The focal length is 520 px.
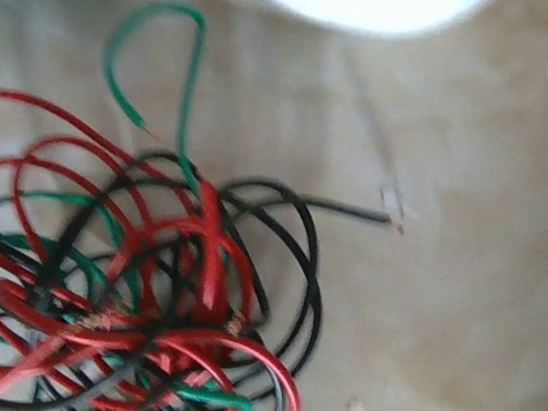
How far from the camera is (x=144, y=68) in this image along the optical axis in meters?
0.20

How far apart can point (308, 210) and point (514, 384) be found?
0.274 feet

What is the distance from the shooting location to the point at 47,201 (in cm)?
20.7

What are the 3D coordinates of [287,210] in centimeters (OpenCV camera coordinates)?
(0.5, 0.2, 18.4)

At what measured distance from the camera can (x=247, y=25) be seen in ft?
0.65

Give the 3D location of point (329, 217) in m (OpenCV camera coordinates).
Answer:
(0.019, 0.004, 0.181)

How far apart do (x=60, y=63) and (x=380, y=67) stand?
130 mm

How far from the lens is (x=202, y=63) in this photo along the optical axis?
0.20 metres

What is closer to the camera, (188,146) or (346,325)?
(346,325)

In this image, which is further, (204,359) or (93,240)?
(93,240)

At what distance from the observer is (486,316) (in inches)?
6.53

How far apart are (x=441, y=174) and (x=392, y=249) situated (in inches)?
1.15

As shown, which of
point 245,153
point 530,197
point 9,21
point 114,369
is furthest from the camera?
point 9,21

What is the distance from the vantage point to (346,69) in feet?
0.61

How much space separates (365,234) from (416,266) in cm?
2.0

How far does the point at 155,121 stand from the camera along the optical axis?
0.658ft

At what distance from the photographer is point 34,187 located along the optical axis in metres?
0.21

